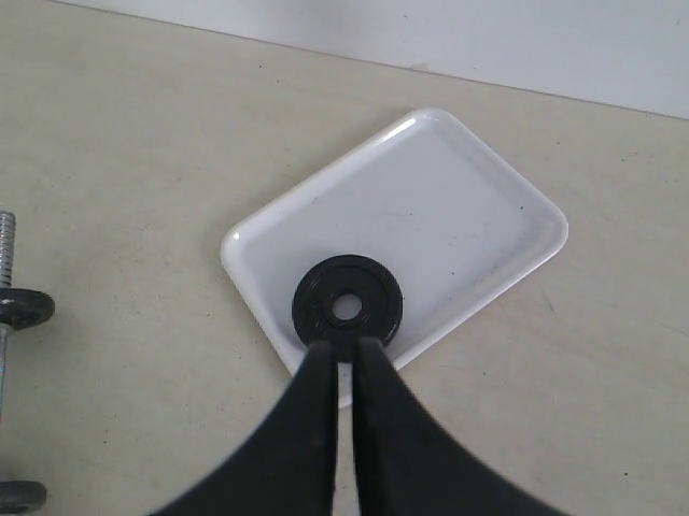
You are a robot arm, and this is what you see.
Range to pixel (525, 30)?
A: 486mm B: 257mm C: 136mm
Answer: A: 486mm
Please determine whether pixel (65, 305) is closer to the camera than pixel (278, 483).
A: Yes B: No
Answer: B: No
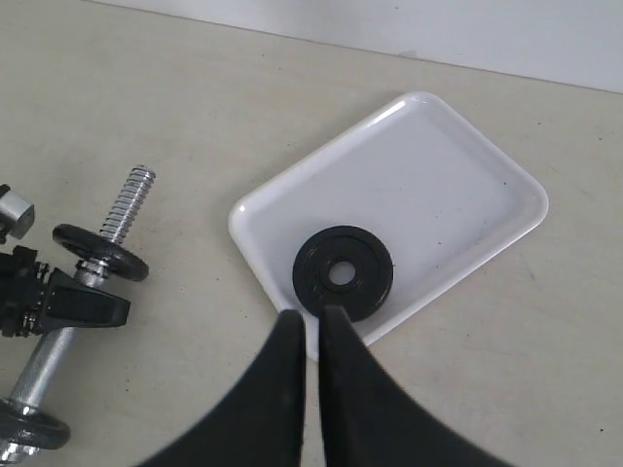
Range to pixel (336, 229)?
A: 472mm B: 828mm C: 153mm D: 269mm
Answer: A: 472mm
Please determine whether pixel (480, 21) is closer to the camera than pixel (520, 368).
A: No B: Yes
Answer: A: No
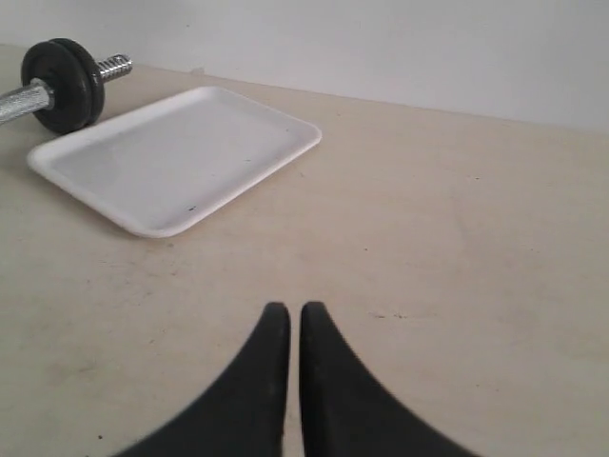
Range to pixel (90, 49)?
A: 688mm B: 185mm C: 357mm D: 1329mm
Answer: A: 688mm
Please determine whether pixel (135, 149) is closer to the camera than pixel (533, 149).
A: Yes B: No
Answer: A: Yes
